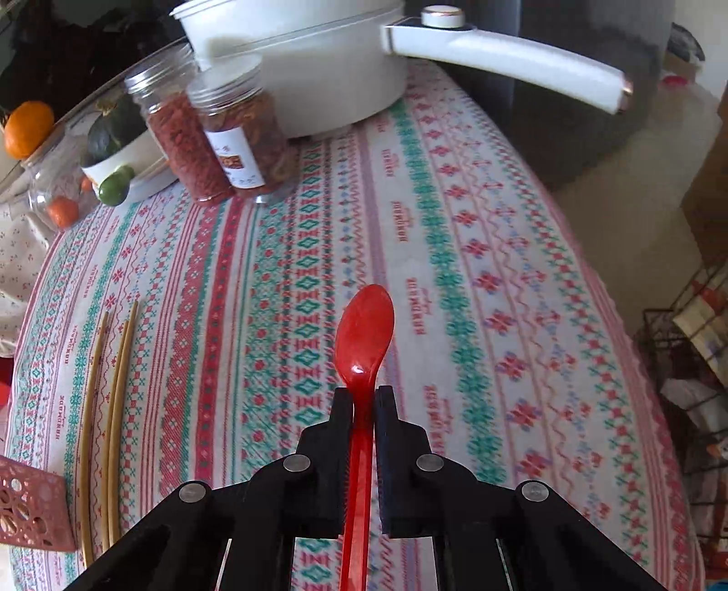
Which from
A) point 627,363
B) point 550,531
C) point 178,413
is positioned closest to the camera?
point 550,531

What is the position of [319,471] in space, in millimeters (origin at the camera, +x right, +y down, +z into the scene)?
(-11, 41, 75)

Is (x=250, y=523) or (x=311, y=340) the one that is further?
(x=311, y=340)

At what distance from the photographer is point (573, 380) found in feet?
0.53

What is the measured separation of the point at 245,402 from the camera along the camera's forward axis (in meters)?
0.18

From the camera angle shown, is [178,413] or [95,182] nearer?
[178,413]

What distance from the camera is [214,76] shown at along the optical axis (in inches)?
6.96

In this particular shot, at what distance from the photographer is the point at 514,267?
207 mm

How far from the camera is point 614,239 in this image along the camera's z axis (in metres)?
0.60

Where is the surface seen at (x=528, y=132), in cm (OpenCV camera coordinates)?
(25.6, -27.1, 42.5)

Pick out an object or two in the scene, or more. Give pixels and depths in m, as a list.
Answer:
- red plastic spoon [365, 331]: 0.119 m

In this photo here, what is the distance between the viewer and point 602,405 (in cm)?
15.0

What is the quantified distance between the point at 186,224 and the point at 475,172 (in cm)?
26.4

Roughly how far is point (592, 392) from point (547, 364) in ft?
0.11

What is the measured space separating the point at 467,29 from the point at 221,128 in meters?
0.21

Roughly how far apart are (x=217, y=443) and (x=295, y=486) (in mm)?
133

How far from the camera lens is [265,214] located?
0.863ft

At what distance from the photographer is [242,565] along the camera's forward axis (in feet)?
0.14
